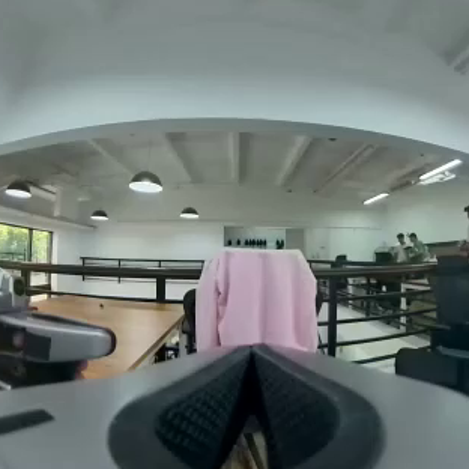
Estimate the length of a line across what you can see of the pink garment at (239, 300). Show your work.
Physical span ≈ 38.5 cm
Edge pixels: (197, 300), (314, 300)
Span in pixels = 314 - 197 = 117 px
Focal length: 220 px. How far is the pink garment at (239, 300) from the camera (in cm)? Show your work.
Distance = focal length * physical span / span in pixels = 220 * 38.5 / 117 = 72.4 cm
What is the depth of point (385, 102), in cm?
185.5
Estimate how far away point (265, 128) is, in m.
1.840
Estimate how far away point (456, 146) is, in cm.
186.4
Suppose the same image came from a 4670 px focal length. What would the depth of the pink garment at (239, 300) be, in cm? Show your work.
Distance = focal length * physical span / span in pixels = 4670 * 38.5 / 117 = 1536.7 cm
